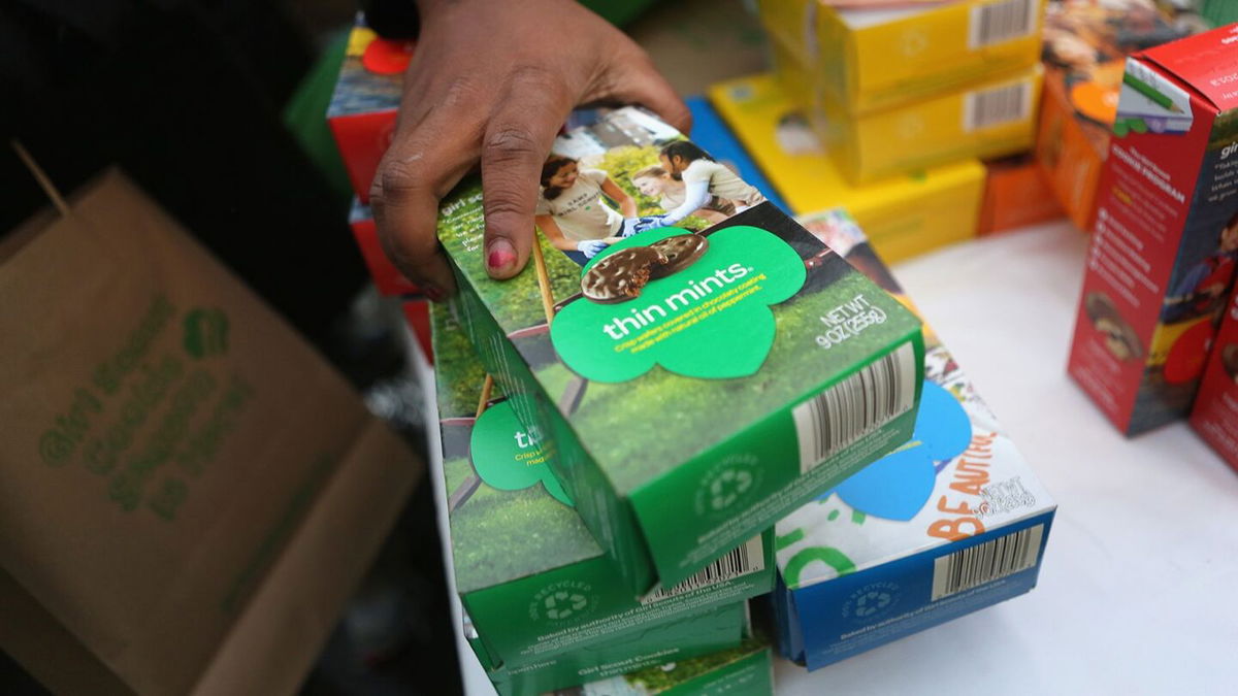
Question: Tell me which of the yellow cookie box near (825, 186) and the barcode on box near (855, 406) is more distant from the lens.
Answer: The yellow cookie box

